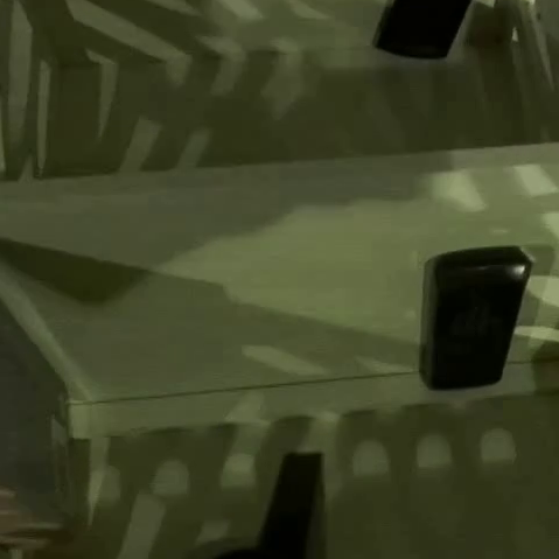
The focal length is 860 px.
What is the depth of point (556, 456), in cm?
58.7
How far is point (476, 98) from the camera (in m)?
0.721
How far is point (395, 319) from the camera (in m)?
0.524
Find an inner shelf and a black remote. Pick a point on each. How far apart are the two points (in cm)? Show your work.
Inner shelf: pixel (321, 266), depth: about 45.8 cm
Black remote: pixel (476, 316), depth: about 49.1 cm
Difference across the image: about 9.0 cm
Depth difference = 49.1 - 45.8 = 3.3 cm
Distance = sqrt(difference across the image^2 + depth difference^2) = sqrt(9.0^2 + 3.3^2) = 9.6 cm
